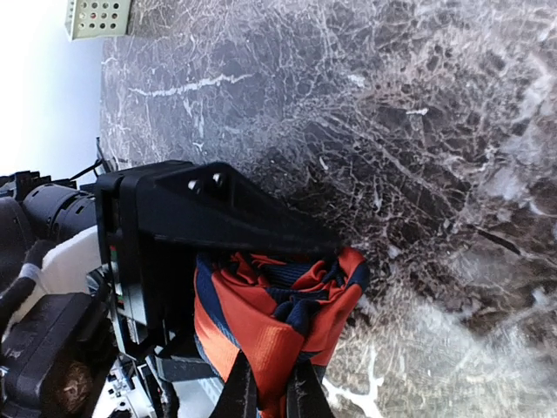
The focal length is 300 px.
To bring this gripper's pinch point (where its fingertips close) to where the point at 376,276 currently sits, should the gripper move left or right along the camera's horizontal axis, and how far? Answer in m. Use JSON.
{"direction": "right", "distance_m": 0.045}

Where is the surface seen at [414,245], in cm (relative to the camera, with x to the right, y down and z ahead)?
(5.5, 1.4, 10.4)

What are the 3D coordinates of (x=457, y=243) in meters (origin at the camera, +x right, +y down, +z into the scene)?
(0.066, 0.012, 0.091)

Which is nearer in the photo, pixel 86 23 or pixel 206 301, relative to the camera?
pixel 206 301

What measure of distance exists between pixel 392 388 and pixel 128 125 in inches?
16.40

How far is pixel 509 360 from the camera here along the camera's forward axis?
0.076m

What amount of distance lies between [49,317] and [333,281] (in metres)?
0.095

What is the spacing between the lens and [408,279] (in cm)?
10.9

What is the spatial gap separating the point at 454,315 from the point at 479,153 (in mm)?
61

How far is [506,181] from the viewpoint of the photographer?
74mm

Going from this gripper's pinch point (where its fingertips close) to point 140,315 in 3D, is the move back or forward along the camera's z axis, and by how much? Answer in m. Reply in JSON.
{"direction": "forward", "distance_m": 0.025}

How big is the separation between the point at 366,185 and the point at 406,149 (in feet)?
0.076

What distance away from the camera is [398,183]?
0.347ft

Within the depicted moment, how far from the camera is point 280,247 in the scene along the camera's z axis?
104mm

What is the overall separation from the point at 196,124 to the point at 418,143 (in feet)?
0.553

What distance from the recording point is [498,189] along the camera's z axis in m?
0.076

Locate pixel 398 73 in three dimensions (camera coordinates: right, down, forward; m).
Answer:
(0.047, -0.050, 0.095)

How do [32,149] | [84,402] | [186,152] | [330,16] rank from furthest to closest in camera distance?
[32,149]
[186,152]
[330,16]
[84,402]

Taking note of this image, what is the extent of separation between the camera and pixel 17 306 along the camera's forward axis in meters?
0.068

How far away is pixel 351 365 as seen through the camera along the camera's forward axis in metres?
0.140

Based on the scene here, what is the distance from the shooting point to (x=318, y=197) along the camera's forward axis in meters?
0.139

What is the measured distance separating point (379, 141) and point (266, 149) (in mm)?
69

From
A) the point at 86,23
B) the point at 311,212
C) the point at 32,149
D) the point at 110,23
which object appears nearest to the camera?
the point at 311,212

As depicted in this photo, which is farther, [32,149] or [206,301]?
[32,149]

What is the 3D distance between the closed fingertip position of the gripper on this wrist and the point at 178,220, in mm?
59

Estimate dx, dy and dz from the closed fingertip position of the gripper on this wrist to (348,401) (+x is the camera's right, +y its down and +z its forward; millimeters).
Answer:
(45, 60, 52)

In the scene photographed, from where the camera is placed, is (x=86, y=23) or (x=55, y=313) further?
(x=86, y=23)
